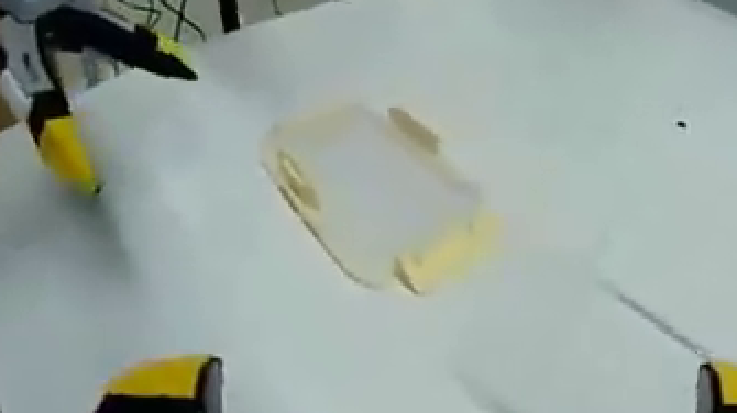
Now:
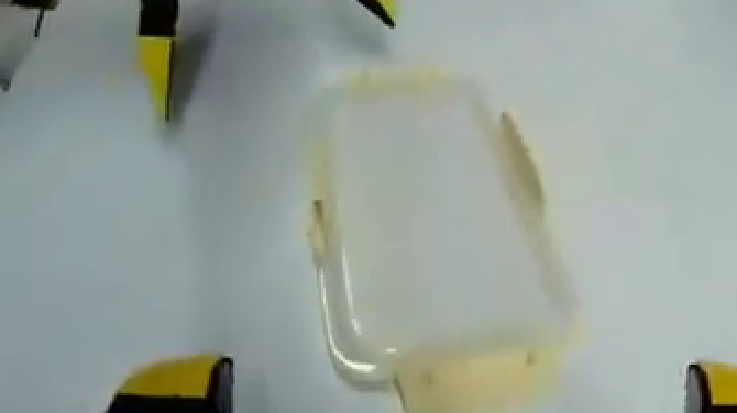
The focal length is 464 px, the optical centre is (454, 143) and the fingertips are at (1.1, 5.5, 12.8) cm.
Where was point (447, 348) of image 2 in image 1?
[417, 242]
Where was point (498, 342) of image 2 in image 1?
[447, 229]
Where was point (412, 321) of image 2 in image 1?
[387, 239]
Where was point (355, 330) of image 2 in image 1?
[355, 256]
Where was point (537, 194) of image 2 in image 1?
[431, 142]
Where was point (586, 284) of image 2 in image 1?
[485, 182]
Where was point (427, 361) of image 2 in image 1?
[409, 254]
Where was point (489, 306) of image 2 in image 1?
[431, 213]
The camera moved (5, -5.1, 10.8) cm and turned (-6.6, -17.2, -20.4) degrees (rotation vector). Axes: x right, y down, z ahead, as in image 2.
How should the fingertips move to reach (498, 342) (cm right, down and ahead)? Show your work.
In image 1: (447, 229)
Lens distortion: too large to triangulate
Estimated depth ~ 18.3 cm
Right of the camera ~ 1.9 cm
Down from the camera ~ 8.4 cm
From the fingertips = (right, down, depth) - fingertips = (1.9, 8.4, 18.3) - (1.1, 5.5, 12.8) = (0.8, 2.9, 5.5) cm
Would closing now pinch that exact spot? no
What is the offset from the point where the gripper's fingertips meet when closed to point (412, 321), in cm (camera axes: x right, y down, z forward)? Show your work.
In image 1: (387, 239)
Lens distortion: small
With the camera's turn undone = (387, 239) rotated by (6.6, 17.2, 20.4) degrees = (505, 180)
Shift in y = 180 - 321 = -141 px
Pixels from centre = 180 - 143 = 37 px
Depth = (focal length * move down - pixels from centre * move ahead) / shift = (464 * (-5.1) - 37 * 10.8) / (-141) = (-2366.4 - 399.6) / (-141) = -2766 / (-141) = 19.6 cm
Right of the camera ~ -1.9 cm
Down from the camera ~ 8.0 cm
From the fingertips = (right, down, depth) - fingertips = (-1.9, 8.0, 19.6) - (1.1, 5.5, 12.8) = (-3.0, 2.5, 6.8) cm
Would closing now pinch that exact spot? no
